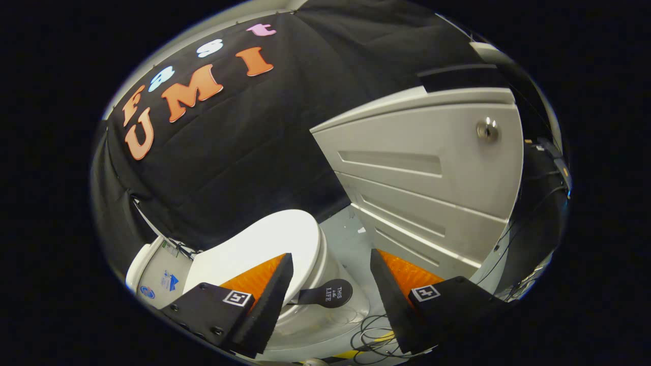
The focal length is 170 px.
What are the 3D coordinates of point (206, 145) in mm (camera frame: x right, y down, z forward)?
(-748, -307, 765)

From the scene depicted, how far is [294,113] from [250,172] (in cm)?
51.1

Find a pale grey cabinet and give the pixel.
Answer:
(433,173)

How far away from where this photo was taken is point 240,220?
1.037 m

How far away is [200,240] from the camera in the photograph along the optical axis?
1.005m

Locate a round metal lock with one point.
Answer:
(487, 130)

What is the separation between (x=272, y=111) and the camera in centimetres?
87.9

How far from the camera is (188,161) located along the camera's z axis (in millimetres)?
740

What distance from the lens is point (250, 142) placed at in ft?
2.922

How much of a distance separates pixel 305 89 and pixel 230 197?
957mm

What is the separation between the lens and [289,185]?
3.621ft

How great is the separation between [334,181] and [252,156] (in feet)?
2.050

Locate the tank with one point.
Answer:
(152, 272)

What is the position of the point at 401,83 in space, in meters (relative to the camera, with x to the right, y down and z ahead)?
(0.463, -0.802, 0.811)

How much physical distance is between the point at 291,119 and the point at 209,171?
642 millimetres

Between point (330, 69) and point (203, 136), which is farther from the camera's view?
point (330, 69)

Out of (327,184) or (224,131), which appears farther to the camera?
(327,184)

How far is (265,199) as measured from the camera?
1.063 m

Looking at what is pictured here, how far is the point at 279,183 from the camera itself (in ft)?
3.508
